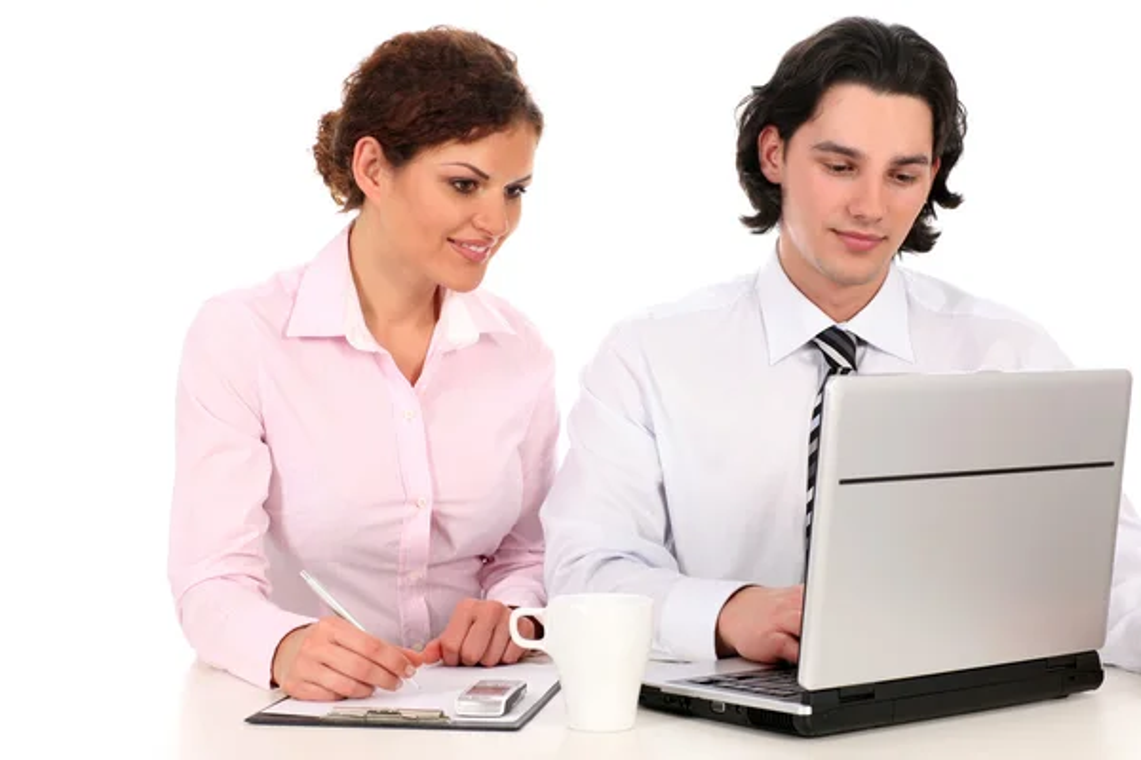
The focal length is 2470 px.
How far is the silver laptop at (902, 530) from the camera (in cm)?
192.9
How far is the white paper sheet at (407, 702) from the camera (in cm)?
211.3
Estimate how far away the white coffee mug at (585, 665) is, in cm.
194.4
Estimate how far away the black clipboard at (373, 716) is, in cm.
199.2
